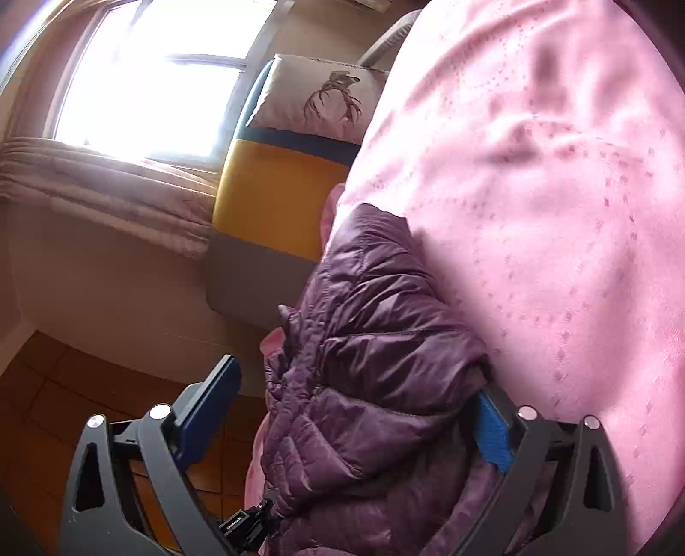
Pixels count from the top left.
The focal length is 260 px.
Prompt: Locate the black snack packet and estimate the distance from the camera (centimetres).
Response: The camera can't see the black snack packet from here.

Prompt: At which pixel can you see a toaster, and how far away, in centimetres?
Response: I don't see any toaster in this image.

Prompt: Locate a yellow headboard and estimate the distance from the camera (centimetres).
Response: [274, 192], 93 centimetres

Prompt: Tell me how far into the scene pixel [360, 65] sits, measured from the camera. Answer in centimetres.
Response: Roughly 68 centimetres from the viewpoint.

